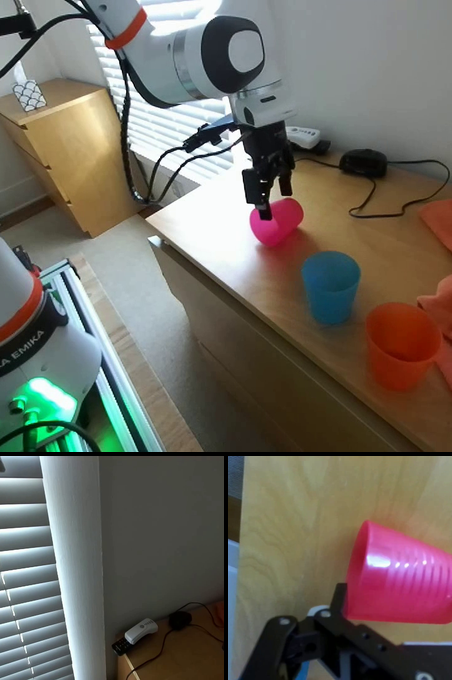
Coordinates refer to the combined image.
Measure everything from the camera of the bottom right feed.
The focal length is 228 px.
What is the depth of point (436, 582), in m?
0.157
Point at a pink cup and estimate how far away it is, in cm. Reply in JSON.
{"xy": [408, 580], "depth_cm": 15.3}
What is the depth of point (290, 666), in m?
0.102
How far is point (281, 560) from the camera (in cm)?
22.9
